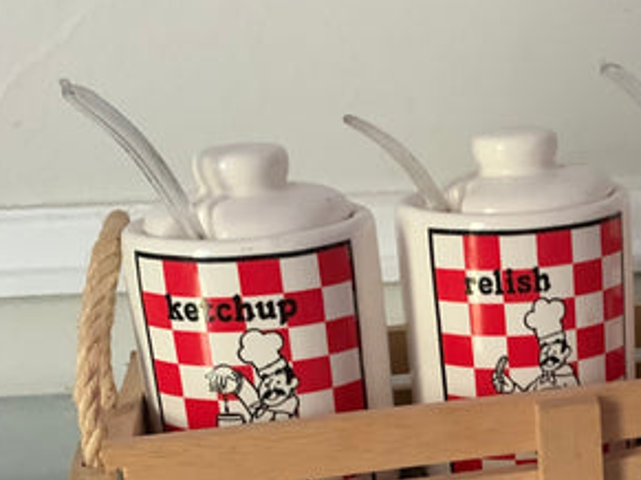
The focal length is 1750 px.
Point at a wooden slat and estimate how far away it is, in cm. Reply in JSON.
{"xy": [520, 426], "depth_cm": 59.8}
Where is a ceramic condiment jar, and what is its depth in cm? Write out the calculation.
Position in the image: (518, 276)
Opposite edges: (479, 397), (553, 135)
Apparent size = √((553 - 479)² + (397 - 135)²) = 272 px
Real size ≈ 9.5 cm
Depth = focal length × real size / apparent size = 1750 × 9.5 / 272 = 61.1 cm
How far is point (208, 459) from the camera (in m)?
0.577
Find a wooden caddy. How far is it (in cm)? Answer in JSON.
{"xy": [498, 426], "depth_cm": 59.7}
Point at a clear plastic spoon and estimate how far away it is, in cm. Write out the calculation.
Position in the image: (137, 153)
Opposite edges: (67, 78), (201, 238)
Apparent size = √((201 - 67)² + (238 - 78)²) = 209 px
Real size ≈ 7.0 cm
Depth = focal length × real size / apparent size = 1750 × 7.0 / 209 = 58.6 cm
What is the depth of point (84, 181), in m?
0.814
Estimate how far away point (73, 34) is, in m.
0.780
